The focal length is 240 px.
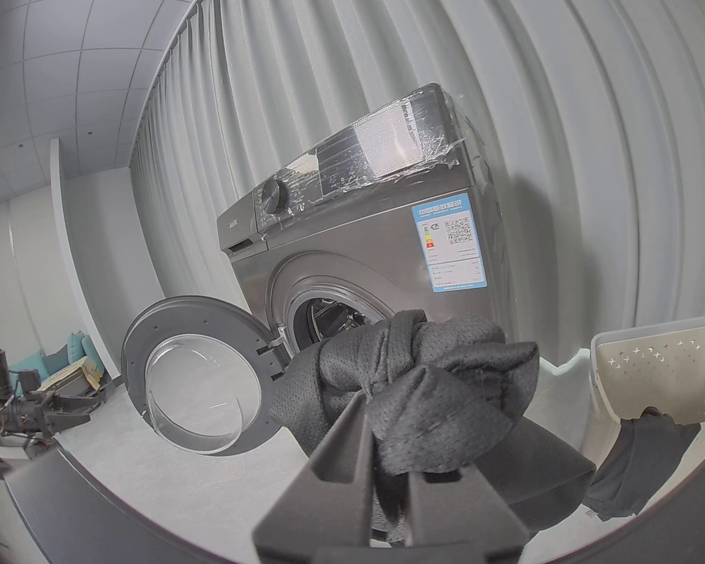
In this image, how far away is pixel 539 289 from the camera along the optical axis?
25.87 inches

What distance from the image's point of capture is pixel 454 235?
247 millimetres

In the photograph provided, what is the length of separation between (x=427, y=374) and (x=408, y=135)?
24.9 centimetres

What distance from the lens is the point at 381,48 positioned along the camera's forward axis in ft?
1.97

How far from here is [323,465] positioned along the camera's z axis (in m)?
0.06

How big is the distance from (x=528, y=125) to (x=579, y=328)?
712 millimetres

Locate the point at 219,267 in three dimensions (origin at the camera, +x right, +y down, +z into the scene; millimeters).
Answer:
(-1023, -97, 1735)

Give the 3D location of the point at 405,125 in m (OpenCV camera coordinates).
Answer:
(0.055, -0.171, 0.226)

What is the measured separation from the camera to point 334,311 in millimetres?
763

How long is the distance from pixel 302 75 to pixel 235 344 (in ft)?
3.55

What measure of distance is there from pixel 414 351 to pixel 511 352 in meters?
0.03

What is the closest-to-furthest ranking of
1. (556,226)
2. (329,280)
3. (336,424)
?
(336,424)
(329,280)
(556,226)

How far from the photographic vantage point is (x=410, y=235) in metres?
0.28

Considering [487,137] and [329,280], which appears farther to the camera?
[487,137]

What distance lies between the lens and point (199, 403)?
1.748 ft

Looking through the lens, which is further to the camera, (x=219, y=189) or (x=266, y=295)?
(x=219, y=189)

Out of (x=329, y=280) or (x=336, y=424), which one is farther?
(x=329, y=280)

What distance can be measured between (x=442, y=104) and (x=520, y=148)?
566 millimetres

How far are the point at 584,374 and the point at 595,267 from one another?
1.275ft

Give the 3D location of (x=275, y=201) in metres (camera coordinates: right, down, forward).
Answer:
(-0.128, -0.129, 0.372)

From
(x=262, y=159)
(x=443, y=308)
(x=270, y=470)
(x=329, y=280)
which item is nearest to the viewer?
(x=443, y=308)

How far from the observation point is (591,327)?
2.004 feet

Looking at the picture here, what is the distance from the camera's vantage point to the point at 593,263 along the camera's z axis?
1.782ft
